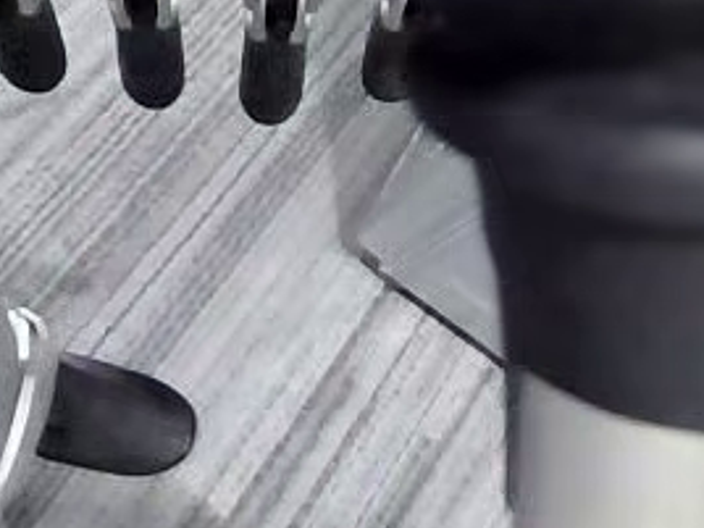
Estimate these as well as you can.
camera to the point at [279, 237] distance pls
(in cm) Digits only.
60.4

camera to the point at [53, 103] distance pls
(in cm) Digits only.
56.9

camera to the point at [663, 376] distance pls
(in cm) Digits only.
7.0

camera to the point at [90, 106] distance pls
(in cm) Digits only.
57.9

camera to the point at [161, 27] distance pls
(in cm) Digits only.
16.3

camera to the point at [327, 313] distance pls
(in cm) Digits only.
60.0

